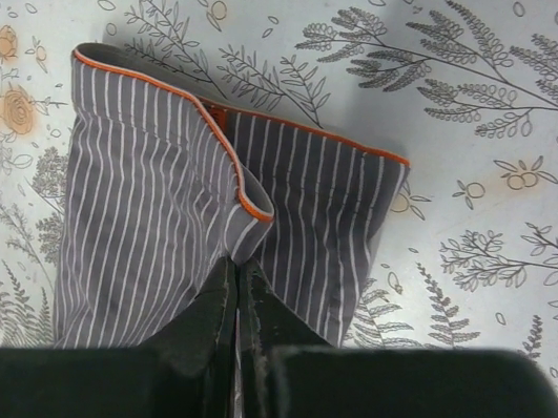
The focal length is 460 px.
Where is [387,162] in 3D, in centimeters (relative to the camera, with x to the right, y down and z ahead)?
(4.0, -1.7, 17.2)

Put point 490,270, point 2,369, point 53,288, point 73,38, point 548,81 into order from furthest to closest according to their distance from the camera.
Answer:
point 53,288, point 73,38, point 490,270, point 548,81, point 2,369

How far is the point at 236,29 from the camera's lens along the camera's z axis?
0.187 metres

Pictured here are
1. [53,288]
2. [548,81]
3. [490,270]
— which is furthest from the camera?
[53,288]

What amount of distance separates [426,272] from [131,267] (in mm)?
152

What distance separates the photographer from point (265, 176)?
7.79 inches

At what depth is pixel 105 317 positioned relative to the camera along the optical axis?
26.6 centimetres

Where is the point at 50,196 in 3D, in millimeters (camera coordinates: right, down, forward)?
(-141, -7, 269)

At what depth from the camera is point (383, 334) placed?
198 mm

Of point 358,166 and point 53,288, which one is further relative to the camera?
point 53,288

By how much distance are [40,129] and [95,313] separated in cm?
11.5

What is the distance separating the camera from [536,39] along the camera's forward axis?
0.146 metres

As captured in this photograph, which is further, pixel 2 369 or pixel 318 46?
pixel 318 46

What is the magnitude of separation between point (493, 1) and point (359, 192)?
3.02 inches

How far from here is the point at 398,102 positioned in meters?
0.169

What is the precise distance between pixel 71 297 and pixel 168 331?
0.232 metres

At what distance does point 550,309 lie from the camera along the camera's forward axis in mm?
167

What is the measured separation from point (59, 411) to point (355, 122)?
0.527ft

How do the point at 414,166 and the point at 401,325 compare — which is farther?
the point at 401,325

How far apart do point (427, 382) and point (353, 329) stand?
0.176 meters

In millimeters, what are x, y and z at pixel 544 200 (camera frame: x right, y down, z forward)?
(88, -3, 158)

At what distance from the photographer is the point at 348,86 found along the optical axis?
175 millimetres

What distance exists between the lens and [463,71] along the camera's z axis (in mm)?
157
